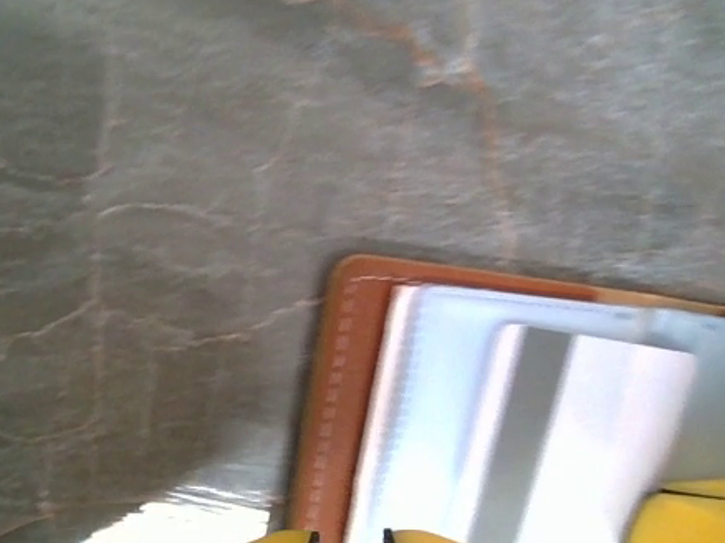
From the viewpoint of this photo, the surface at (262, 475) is 106 millimeters away.
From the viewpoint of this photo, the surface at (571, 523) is 136 millimeters away.
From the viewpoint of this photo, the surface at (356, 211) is 105 millimeters away.
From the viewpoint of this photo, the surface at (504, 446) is 124 millimeters away.
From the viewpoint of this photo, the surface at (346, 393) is 109 millimeters away.
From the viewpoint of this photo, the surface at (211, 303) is 96 millimeters away.
